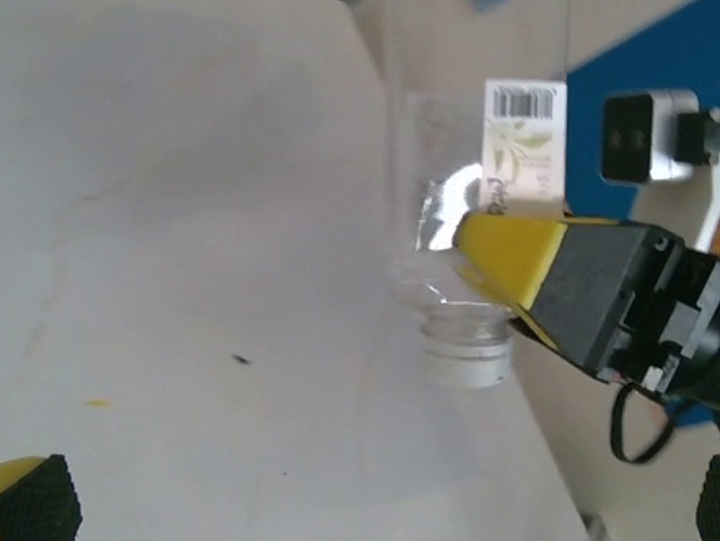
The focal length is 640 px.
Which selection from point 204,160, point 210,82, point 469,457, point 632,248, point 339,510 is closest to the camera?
point 632,248

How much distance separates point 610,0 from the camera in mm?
666

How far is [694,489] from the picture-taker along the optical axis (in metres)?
0.713

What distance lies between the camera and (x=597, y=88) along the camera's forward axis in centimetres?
68.9

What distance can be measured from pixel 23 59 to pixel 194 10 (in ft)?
0.619

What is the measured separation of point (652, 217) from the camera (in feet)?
0.953

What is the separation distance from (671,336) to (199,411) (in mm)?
278

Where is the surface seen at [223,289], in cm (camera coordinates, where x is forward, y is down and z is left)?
(45.7, 1.3, 9.6)

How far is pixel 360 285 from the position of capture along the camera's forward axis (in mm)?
581

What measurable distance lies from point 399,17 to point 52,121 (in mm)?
258

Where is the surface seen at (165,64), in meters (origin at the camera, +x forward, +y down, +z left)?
(0.496, -0.161, 0.152)

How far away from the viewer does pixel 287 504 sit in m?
0.426

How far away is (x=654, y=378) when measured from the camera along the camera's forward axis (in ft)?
0.826

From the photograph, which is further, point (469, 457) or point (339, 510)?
point (469, 457)

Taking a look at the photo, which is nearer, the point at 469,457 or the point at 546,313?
the point at 546,313

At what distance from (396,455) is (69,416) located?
10.76 inches

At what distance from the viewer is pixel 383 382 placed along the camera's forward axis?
0.553 meters

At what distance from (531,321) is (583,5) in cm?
56.3

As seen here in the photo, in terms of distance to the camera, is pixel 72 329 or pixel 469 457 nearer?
pixel 72 329

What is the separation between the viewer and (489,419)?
66.4 centimetres

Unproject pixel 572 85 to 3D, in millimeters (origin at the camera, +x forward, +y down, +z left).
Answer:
(701, -206, -237)

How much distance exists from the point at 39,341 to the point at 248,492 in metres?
0.156

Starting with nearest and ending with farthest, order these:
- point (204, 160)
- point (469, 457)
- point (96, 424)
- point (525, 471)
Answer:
point (96, 424) → point (204, 160) → point (469, 457) → point (525, 471)
